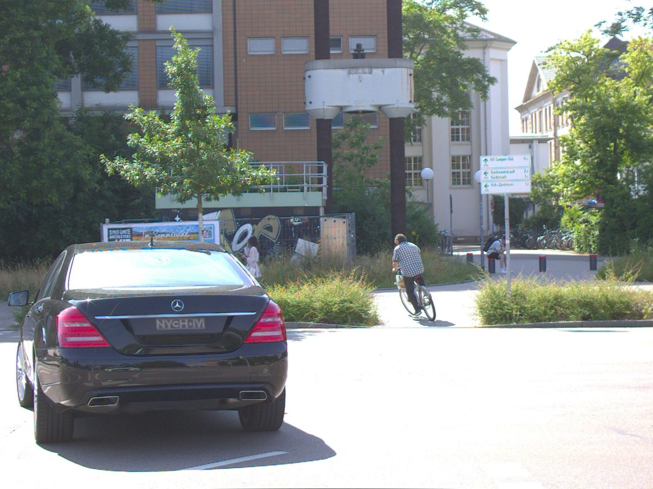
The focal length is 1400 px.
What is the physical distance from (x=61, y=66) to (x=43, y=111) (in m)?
2.29

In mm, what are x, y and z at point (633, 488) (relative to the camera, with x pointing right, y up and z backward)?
(1770, -1401, -8075)

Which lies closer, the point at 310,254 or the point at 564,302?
the point at 564,302

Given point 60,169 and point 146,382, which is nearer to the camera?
point 146,382

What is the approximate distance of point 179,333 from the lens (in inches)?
372

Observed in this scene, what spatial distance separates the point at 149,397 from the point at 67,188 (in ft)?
107

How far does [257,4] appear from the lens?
220 ft

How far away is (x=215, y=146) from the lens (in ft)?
97.6

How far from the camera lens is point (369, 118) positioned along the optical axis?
181 feet

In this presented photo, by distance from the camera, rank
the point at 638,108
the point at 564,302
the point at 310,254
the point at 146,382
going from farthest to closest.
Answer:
1. the point at 638,108
2. the point at 310,254
3. the point at 564,302
4. the point at 146,382

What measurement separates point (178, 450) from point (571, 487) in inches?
122

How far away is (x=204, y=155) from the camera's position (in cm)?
2876

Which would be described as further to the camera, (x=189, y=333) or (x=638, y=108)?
(x=638, y=108)

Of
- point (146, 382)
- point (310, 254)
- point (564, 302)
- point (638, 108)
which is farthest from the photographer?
point (638, 108)

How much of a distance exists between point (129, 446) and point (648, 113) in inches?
2198

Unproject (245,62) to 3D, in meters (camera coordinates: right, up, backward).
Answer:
(-3.91, 8.67, -67.04)

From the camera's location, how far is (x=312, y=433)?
10.8 m

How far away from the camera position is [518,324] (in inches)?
1080

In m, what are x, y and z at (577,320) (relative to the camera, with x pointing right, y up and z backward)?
(4.94, -1.49, -27.54)

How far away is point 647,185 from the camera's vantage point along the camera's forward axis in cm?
6690

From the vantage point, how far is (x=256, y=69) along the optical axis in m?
67.1

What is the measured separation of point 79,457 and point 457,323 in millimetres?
18737

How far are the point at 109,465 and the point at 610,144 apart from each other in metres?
58.8
